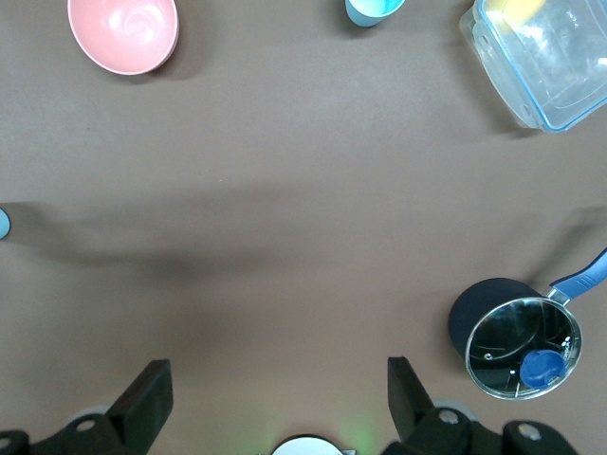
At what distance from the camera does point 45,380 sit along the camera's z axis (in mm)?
648

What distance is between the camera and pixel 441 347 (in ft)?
2.057

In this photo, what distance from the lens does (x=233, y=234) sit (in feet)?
1.899

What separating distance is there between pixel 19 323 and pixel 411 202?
0.683m

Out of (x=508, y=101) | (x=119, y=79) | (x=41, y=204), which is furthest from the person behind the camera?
(x=41, y=204)

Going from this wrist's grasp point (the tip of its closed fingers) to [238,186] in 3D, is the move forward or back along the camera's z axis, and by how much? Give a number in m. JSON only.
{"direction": "forward", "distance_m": 0.396}

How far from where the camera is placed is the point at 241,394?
65.3 centimetres

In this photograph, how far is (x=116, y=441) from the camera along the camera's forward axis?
3.73 inches

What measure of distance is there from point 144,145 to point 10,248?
28.6 cm

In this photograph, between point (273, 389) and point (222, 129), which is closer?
point (222, 129)

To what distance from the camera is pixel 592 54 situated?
1.536 ft

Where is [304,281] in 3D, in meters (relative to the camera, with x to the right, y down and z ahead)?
(-0.002, 0.085, 0.598)

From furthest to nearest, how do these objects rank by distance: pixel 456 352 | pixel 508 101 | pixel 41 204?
1. pixel 456 352
2. pixel 41 204
3. pixel 508 101

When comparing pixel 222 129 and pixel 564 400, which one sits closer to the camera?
pixel 222 129

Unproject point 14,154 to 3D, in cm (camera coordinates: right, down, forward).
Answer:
(-44.0, -11.2, 54.9)

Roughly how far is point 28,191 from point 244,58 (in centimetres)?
39.1

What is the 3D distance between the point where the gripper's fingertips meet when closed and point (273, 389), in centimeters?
53.8

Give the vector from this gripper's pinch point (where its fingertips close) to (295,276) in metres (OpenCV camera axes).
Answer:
(-0.006, 0.017, 0.432)

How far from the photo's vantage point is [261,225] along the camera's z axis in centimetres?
57.4

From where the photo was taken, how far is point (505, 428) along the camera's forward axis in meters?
0.100

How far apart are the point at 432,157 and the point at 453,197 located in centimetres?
7.1

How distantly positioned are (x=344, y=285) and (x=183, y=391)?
348 millimetres

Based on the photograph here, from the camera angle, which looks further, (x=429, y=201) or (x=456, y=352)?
(x=456, y=352)

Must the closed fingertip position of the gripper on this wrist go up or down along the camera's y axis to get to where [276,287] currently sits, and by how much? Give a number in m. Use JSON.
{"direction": "down", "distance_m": 0.036}

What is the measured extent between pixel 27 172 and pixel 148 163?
18.8 centimetres

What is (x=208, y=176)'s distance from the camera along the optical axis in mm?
556

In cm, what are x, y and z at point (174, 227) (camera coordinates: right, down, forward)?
(-20.7, -0.3, 57.6)
